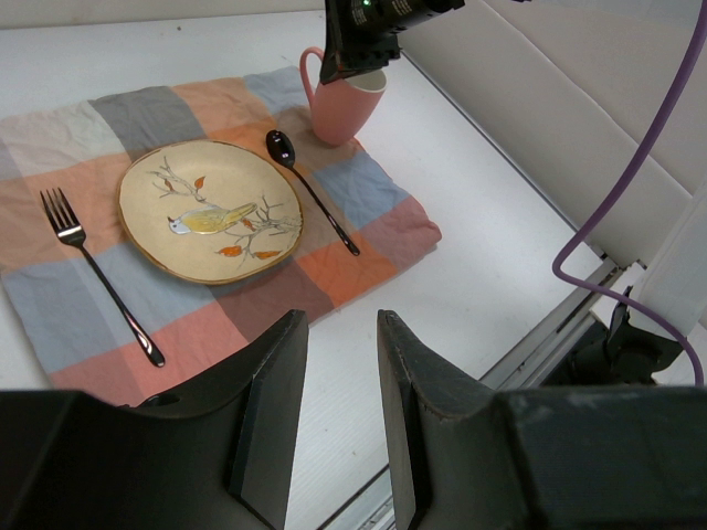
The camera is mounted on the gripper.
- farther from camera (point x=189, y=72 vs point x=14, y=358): Point x=189, y=72
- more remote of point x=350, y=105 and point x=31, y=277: Point x=350, y=105
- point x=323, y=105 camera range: 55.3 centimeters
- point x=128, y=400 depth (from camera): 36.8 centimeters
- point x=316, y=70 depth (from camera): 72.1 centimeters
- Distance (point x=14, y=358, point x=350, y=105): 43.5 centimeters
